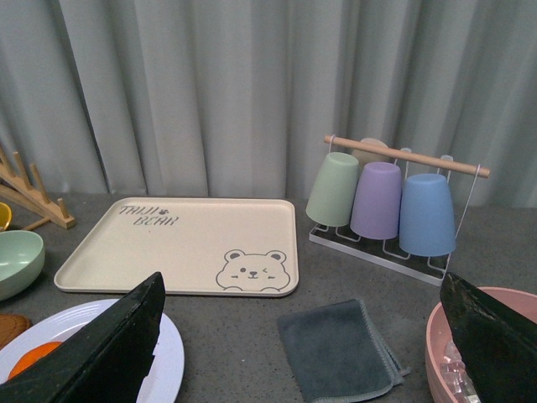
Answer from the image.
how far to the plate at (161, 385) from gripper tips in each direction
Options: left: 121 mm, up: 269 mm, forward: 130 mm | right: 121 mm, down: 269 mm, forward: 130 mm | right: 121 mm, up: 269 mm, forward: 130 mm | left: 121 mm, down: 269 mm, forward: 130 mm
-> left: 121 mm, down: 269 mm, forward: 130 mm
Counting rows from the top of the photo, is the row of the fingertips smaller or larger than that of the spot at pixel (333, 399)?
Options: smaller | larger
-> smaller
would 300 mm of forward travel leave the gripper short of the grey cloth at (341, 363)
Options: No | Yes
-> No
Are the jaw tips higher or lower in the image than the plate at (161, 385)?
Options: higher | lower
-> higher
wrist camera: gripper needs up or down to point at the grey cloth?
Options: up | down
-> down
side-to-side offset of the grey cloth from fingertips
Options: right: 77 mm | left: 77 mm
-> right: 77 mm
